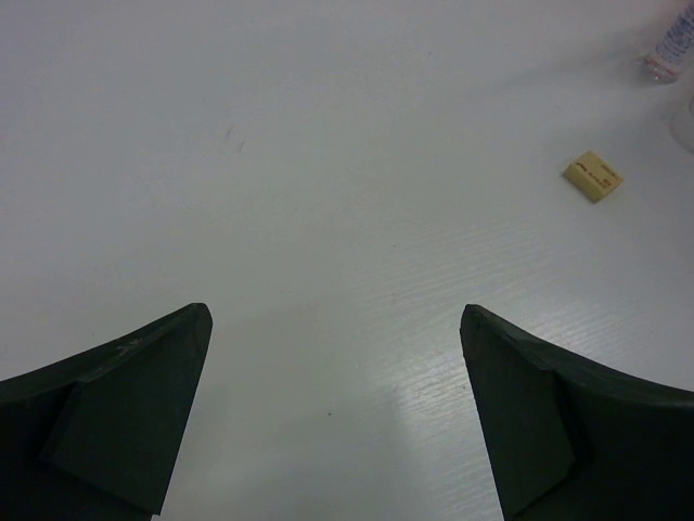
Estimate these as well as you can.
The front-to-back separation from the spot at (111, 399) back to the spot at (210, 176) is 21.2 cm.
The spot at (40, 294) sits 26.4 cm from the camera.
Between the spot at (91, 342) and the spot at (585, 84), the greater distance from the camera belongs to the spot at (585, 84).
